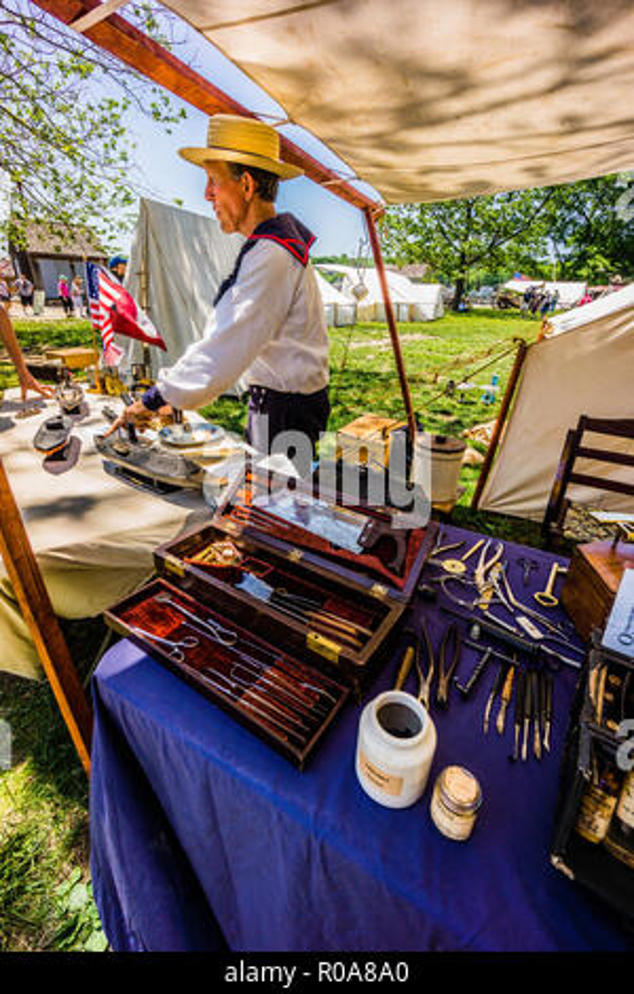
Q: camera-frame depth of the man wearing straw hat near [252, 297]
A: It's about 4.0 ft away.
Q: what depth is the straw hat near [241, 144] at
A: Its depth is about 4.3 ft.
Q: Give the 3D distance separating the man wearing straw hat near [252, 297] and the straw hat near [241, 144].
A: About 1.5 ft, straight-line.
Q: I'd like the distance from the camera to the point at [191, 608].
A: 3.2 ft.
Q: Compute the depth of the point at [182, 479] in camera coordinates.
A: Roughly 4.4 ft from the viewpoint.
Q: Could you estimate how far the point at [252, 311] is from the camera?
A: Roughly 4.0 ft from the viewpoint.
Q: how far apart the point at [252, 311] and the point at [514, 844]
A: Approximately 3.9 ft.
